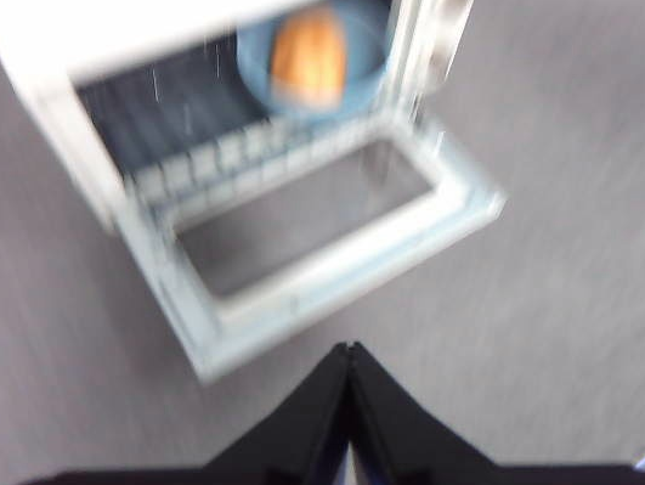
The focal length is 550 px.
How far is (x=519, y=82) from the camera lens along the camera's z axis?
1.988ft

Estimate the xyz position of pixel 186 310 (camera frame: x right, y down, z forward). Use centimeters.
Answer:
(-10.3, 5.2, 42.4)

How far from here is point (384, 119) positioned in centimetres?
54.8

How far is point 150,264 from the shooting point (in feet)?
1.471

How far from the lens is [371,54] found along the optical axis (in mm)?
503

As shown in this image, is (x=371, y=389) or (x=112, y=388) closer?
(x=371, y=389)

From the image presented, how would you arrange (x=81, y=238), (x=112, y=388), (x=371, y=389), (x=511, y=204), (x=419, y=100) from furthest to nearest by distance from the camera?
(x=419, y=100) > (x=511, y=204) > (x=81, y=238) > (x=112, y=388) > (x=371, y=389)

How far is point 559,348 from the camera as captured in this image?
18.42 inches

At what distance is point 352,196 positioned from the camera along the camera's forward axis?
0.530 metres

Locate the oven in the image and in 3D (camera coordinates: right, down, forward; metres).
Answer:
[194,29], at (-0.076, -0.128, 0.339)

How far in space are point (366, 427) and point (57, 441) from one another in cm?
40.1

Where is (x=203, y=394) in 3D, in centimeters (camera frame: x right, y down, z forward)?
(-9.4, 12.0, 44.1)

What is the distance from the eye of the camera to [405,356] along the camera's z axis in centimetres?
46.0

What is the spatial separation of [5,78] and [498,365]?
553 mm

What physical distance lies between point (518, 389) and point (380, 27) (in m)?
0.336

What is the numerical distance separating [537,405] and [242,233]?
29.3 centimetres

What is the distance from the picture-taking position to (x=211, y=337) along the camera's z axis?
41.4 cm

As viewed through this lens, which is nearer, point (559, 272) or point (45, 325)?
point (45, 325)
